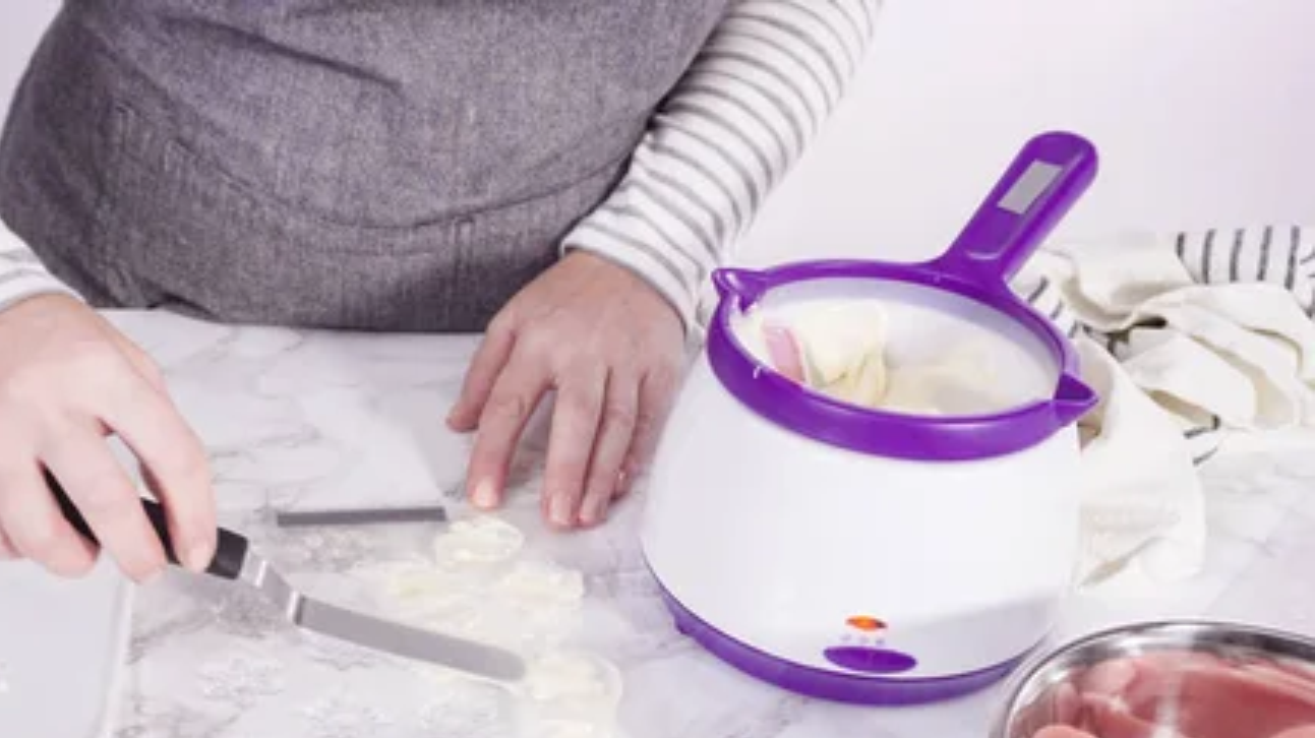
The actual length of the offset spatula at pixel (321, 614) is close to 22.1 centimeters.
